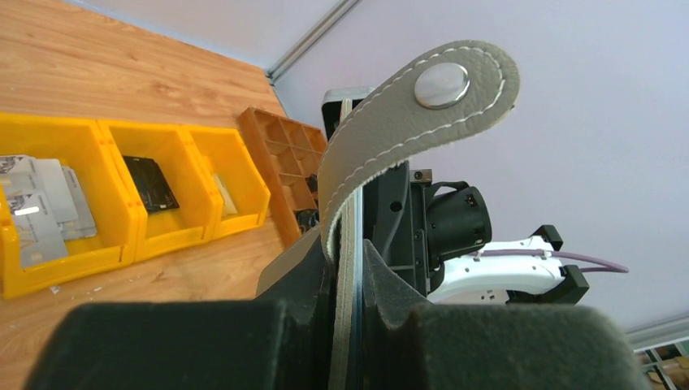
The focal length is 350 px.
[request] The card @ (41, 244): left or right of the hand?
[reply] left
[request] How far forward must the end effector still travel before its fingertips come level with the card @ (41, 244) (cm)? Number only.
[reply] 12
